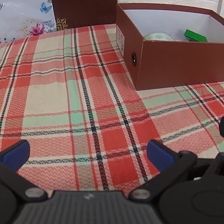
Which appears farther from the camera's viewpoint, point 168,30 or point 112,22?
point 112,22

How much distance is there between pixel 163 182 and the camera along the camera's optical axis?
7.1cm

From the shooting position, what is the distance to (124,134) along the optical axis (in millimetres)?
260

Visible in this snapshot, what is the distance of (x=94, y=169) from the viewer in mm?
220

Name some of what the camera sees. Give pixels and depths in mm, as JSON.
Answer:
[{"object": "round green-patterned white dish", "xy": [159, 36], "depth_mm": 281}, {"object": "small green carton", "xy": [195, 36], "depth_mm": 395}]

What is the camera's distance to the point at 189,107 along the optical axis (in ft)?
0.965

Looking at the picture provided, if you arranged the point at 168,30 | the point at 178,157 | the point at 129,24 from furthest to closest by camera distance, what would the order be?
the point at 168,30 > the point at 129,24 > the point at 178,157

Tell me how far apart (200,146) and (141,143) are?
9.0 cm

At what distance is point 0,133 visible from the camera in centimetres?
24.9

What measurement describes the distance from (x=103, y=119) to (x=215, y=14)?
422 millimetres

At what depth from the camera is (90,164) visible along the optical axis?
0.737 feet

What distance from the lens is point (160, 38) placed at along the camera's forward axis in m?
0.277

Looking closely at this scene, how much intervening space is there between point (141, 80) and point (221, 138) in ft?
0.554

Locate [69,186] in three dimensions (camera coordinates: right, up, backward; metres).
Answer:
(-0.050, -0.092, -0.203)

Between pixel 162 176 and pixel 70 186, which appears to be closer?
pixel 162 176

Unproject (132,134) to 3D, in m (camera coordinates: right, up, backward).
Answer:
(0.030, -0.032, -0.261)

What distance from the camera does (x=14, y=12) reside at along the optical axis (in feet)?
1.414

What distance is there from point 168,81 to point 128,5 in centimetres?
20.0
